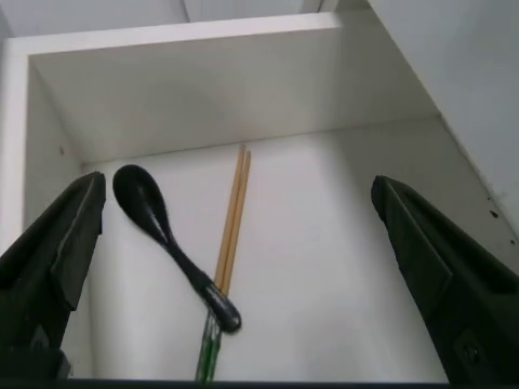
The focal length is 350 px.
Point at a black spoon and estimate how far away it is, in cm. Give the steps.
Location: (135, 188)
Opposite edges: (120, 168), (229, 332)
Span in pixels = √((229 − 120)² + (332 − 168)²) = 197 px
True span ≈ 17.5 cm
Distance = focal length × true span ÷ span in pixels = 350 × 17.5 ÷ 197 = 31.1 cm
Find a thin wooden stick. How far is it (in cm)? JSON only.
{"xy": [245, 171], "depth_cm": 36.4}
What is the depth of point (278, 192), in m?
0.361
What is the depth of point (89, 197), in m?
0.113
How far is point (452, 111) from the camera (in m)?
0.178
